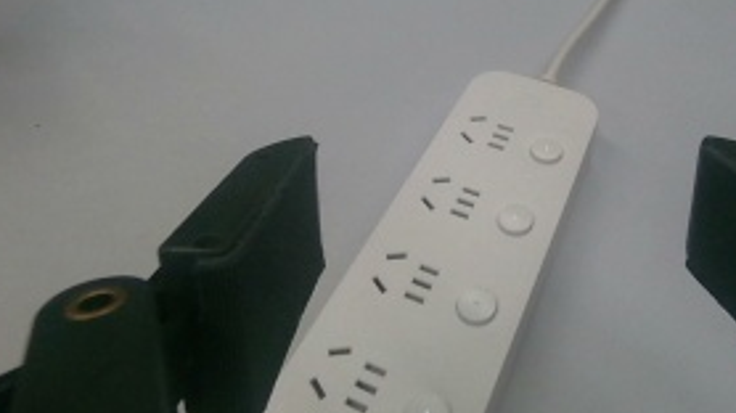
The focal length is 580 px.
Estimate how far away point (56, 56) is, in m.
0.356
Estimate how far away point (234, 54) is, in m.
0.361
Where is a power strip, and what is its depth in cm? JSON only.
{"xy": [393, 374], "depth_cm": 19.2}
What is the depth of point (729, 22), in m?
0.393
